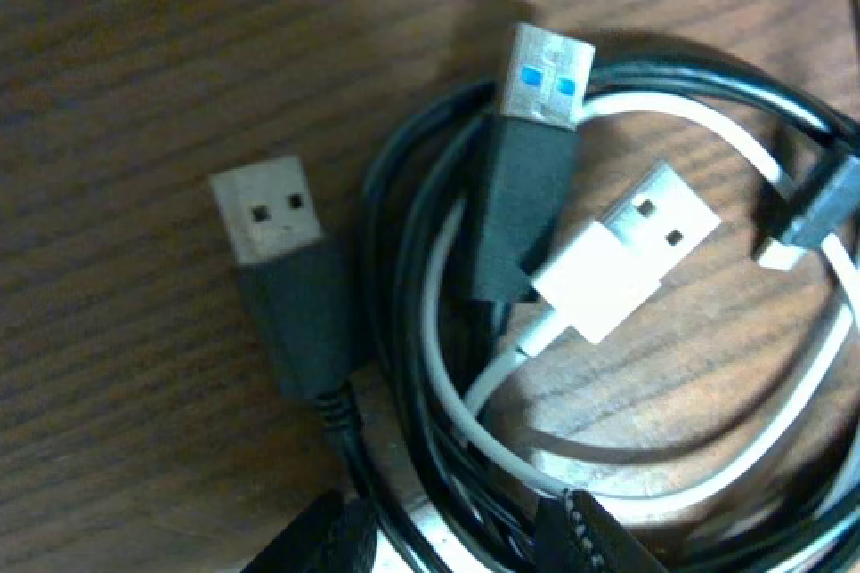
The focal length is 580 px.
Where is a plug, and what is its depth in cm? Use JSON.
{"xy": [602, 274], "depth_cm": 8.5}
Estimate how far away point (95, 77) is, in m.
0.080
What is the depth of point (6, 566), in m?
0.088
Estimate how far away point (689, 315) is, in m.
0.109
